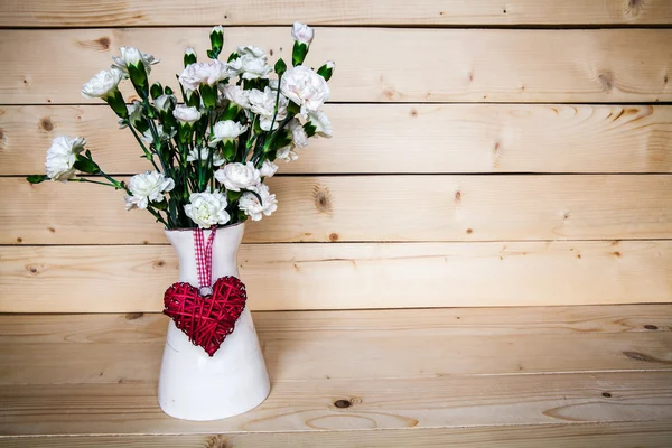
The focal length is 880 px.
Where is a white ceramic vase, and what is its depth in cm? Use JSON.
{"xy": [229, 363], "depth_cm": 96.8}
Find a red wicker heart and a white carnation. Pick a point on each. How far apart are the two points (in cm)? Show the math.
Red wicker heart: at (206, 310), depth: about 93.2 cm
White carnation: at (148, 189), depth: about 91.3 cm
Gap across the image: about 14.0 cm
Depth gap = 93.2 - 91.3 = 1.9 cm
Distance = sqrt(gap across the image^2 + depth gap^2) = sqrt(14.0^2 + 1.9^2) = 14.1 cm
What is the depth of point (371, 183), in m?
1.271
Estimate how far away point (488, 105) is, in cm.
126.4
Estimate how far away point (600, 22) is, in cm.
125.5
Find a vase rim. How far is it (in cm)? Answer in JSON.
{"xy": [204, 229], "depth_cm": 93.8}
